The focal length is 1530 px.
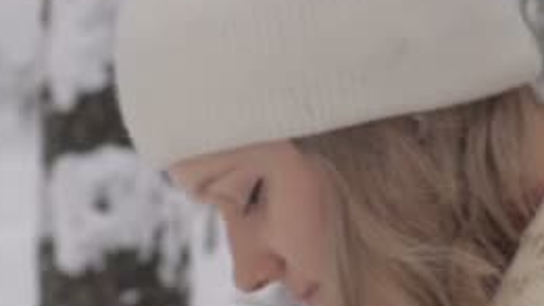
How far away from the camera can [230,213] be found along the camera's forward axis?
160 cm

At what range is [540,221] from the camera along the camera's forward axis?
4.83 ft

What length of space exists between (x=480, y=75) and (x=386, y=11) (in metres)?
0.12

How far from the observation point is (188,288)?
142 inches

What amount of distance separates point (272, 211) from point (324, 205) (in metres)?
0.06

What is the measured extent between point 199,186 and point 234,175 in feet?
0.19

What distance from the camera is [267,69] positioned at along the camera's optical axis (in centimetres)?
151

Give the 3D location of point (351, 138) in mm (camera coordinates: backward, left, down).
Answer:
(-1536, -79, -15)

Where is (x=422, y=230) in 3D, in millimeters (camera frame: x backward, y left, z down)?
(-1480, -145, 74)

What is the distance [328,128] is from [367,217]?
10 centimetres

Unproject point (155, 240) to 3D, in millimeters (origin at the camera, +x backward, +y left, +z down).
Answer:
(-3506, 266, 199)

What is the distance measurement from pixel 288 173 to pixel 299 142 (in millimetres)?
34

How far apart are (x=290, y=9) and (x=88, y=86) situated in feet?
6.57

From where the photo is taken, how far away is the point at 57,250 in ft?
11.5

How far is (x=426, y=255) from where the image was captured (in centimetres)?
147

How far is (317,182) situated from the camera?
5.01ft

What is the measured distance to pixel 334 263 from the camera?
1.50 m

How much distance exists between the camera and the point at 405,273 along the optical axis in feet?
4.84
